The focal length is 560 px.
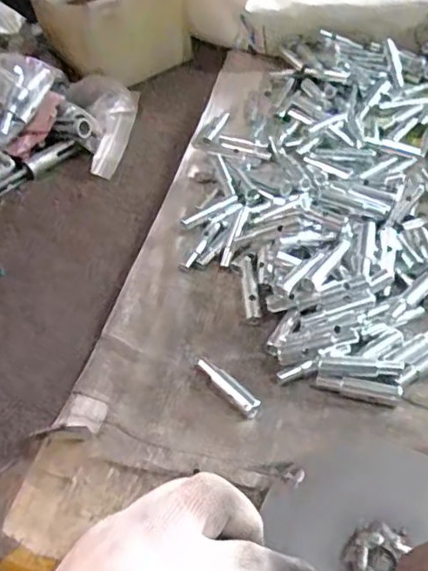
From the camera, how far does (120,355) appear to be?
382mm

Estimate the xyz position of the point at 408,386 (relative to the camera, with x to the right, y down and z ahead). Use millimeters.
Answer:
(120, 63, 345)

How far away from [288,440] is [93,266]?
8.42 inches

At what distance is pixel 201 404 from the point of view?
35.2 cm

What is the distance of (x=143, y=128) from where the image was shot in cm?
57.9

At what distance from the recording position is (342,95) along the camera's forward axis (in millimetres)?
558

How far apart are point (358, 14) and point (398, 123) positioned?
14.3 centimetres

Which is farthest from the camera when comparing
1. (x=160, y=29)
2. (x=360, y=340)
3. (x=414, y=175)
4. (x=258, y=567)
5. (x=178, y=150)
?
(x=160, y=29)

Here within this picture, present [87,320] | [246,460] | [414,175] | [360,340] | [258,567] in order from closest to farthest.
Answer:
[258,567] < [246,460] < [360,340] < [87,320] < [414,175]

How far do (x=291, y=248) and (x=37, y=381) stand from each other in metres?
0.20

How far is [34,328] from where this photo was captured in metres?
0.41

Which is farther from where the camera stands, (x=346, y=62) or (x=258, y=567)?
(x=346, y=62)

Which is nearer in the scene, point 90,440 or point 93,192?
point 90,440

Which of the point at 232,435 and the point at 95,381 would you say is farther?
the point at 95,381

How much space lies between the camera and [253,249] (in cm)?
43.0

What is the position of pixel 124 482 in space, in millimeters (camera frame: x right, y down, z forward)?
(-50, 111, 317)

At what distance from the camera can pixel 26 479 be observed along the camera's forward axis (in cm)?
32.6

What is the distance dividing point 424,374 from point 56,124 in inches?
16.01

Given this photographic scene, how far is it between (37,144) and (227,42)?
0.856 feet

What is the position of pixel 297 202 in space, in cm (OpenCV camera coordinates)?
(6.2, -6.2, 41.2)

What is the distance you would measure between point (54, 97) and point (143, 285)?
24.4 centimetres

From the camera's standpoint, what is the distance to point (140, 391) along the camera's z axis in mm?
362

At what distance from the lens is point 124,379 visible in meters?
0.37
